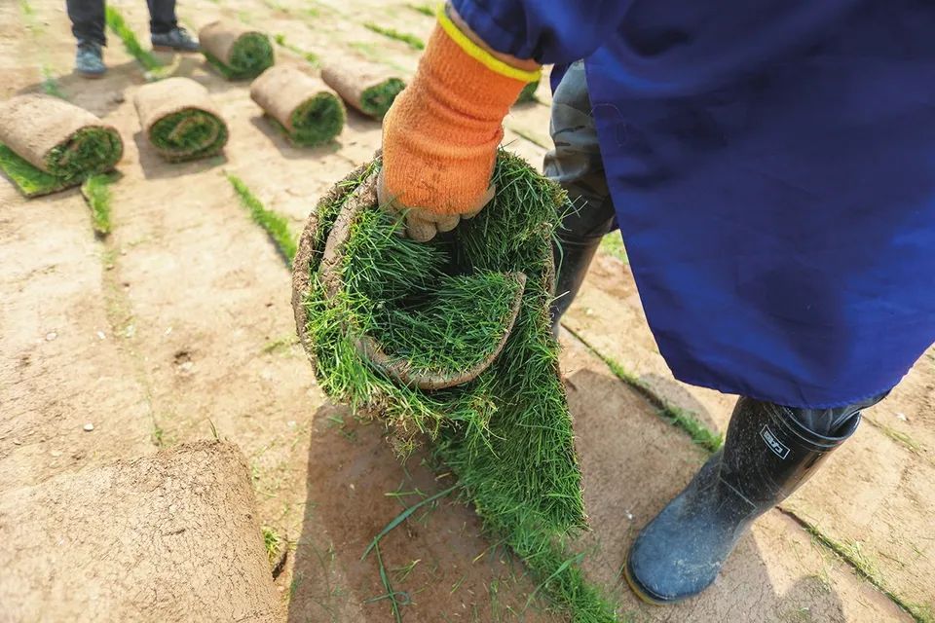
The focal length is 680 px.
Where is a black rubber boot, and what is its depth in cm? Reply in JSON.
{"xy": [732, 494], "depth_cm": 81.6}
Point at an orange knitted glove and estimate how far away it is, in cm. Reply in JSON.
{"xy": [447, 133], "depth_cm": 65.0}
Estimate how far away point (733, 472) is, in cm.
80.9
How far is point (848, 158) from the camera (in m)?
0.589
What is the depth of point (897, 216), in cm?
58.8
